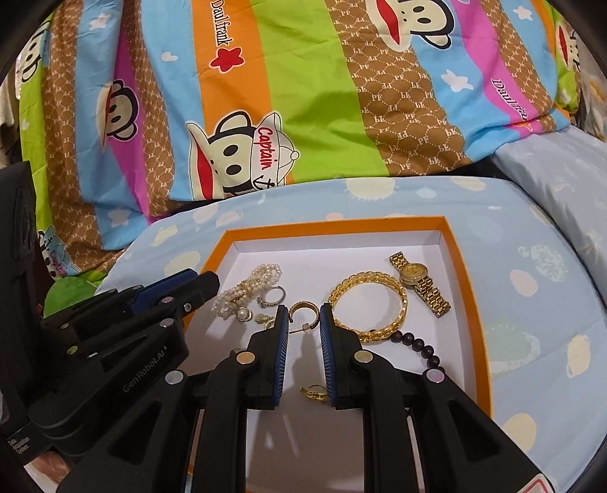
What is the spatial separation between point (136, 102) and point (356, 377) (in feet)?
2.361

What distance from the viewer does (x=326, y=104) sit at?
0.334 m

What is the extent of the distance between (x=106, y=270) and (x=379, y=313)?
24.33 inches

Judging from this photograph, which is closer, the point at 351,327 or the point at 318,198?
the point at 351,327

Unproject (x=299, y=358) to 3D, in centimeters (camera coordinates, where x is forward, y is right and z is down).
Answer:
(14.9, -0.4, 7.0)

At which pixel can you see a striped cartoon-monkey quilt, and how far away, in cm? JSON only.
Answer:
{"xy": [304, 99], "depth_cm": 33.4}

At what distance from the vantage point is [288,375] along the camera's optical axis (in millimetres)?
142

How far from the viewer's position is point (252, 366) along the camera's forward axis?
7.1 centimetres

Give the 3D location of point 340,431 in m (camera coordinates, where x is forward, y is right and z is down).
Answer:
(0.108, 0.020, 0.102)

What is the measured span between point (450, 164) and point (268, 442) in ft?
1.284

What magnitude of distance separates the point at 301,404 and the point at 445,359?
96 mm

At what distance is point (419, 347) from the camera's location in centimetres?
12.8

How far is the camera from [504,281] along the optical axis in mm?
140

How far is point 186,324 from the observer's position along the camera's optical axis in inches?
7.48

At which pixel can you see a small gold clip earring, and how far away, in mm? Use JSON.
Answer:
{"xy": [313, 393], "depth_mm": 128}

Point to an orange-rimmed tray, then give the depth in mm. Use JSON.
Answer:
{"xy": [465, 288], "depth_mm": 127}

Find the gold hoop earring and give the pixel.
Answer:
[302, 309]

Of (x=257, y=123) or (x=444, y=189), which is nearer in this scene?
(x=444, y=189)

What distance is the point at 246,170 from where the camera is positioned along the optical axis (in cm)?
37.7

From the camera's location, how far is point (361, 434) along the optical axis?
0.103 m

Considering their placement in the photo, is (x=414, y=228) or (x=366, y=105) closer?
(x=414, y=228)
